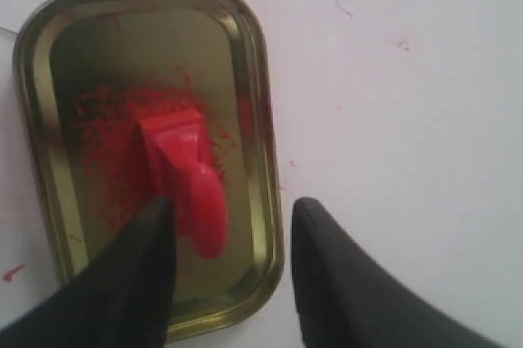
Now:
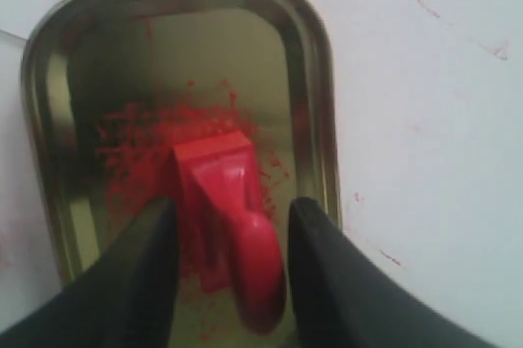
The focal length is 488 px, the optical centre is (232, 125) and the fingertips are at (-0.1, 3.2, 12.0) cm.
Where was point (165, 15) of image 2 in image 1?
[131, 13]
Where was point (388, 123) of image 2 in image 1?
[315, 103]
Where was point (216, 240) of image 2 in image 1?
[175, 194]
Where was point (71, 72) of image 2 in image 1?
[53, 60]
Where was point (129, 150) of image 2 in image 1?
[102, 123]
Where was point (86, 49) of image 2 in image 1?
[66, 40]
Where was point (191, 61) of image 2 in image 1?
[152, 51]
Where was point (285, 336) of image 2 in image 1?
[238, 277]
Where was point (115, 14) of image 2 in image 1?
[90, 12]
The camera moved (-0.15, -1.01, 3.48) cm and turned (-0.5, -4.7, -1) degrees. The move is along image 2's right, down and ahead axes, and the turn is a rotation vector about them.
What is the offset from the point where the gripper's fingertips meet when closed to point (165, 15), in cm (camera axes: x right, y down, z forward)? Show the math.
Same point in image 1: (131, 13)
Lens distortion: small
With the camera's turn undone = (131, 13) rotated by (0.5, 4.7, 1) degrees = (174, 9)
Parallax in x = 174 − 165 = 9 px, too small to triangulate
Depth ≈ 13.5 cm
Right of the camera = (x − centre x) × depth ÷ focal length = (165 − 232) × 13.5 ÷ 488 = -1.9 cm
Down from the camera = (y − centre y) × depth ÷ focal length = (15 − 125) × 13.5 ÷ 488 = -3.0 cm
Offset = (right, down, depth) − fingertips = (-1.9, -3.0, 13.5) − (-0.1, 3.2, 12.0) = (-1.8, -6.2, 1.5) cm
Between the fingers? no
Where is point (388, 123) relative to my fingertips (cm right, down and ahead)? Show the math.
Same point in image 1: (315, 103)
Lens distortion: small
With the camera's turn undone = (315, 103) rotated by (0.5, 4.7, 1) degrees = (357, 100)
Parallax in x = 357 − 388 = -31 px
Pixels from centre = 357 − 232 = 125 px
Depth = (focal length × move right − pixels from centre × move ahead) ÷ parallax = (488 × (-0.15) − 125 × 3.48) ÷ (-31) = (-73.2 − 435) ÷ (-31) = -508.2 ÷ (-31) = 16.4 cm
Right of the camera = (x − centre x) × depth ÷ focal length = (388 − 232) × 16.4 ÷ 488 = 5.2 cm
Down from the camera = (y − centre y) × depth ÷ focal length = (123 − 125) × 16.4 ÷ 488 = -0.1 cm
Offset = (right, down, depth) − fingertips = (5.2, -0.1, 16.4) − (-0.1, 3.2, 12.0) = (5.3, -3.3, 4.4) cm
Between the fingers? no
